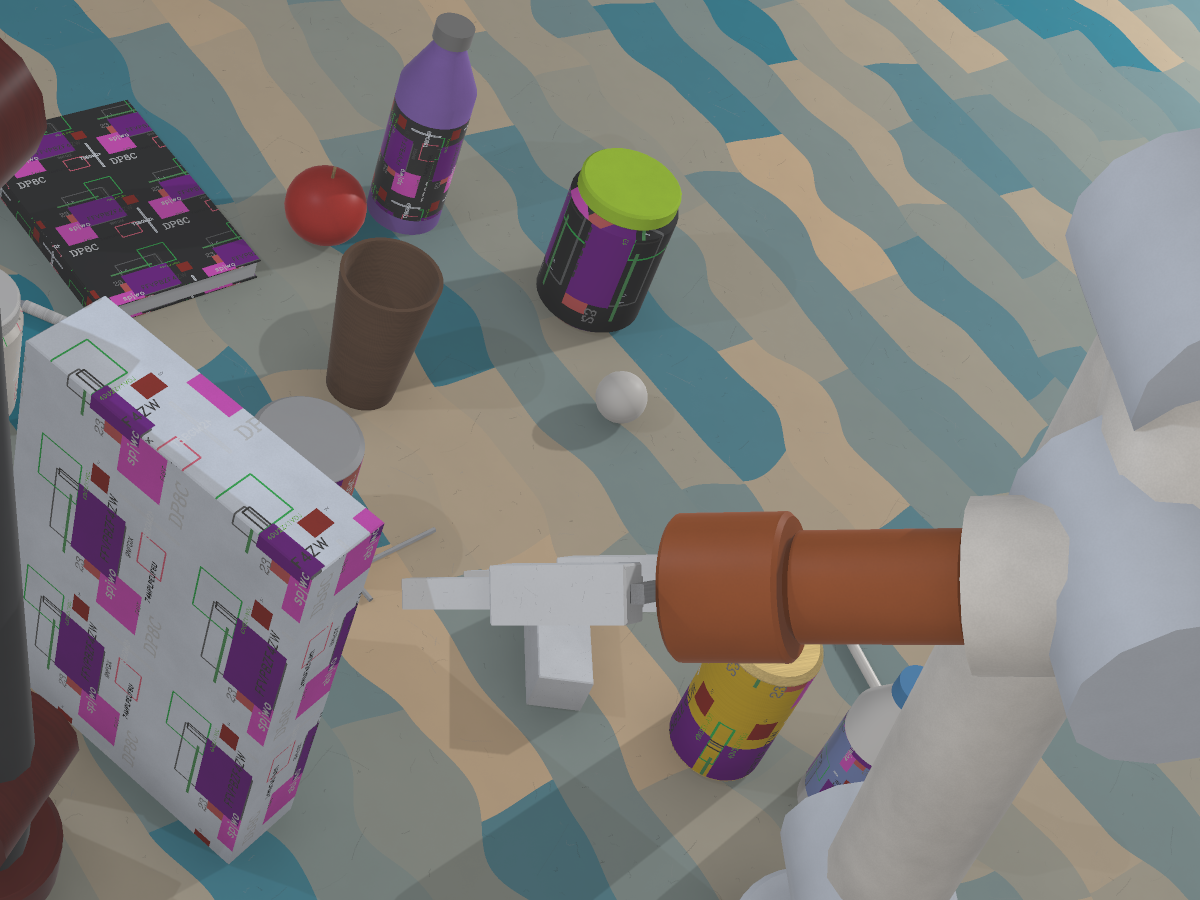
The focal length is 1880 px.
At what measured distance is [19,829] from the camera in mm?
972

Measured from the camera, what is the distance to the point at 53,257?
4.495ft

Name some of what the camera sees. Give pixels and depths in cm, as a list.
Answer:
- bottle (425, 131): 143.2 cm
- can (738, 712): 118.8 cm

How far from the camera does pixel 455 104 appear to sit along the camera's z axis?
1419mm

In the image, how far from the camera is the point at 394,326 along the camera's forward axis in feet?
4.253

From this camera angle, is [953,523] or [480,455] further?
[953,523]

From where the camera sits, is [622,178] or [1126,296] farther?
[622,178]

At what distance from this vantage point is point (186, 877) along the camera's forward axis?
43.07 inches

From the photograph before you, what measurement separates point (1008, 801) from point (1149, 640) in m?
0.314

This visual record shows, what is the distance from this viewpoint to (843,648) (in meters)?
1.356

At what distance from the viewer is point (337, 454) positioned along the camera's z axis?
119.1cm

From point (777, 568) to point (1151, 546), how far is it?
5.77 inches

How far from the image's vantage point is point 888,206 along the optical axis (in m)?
1.722

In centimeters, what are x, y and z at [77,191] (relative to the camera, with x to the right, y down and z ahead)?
(-39.1, -19.4, 140.8)

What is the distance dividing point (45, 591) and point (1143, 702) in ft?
2.099

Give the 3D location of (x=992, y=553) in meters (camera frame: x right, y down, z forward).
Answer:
(0.150, 0.039, 0.717)

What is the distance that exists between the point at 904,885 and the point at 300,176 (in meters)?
0.735
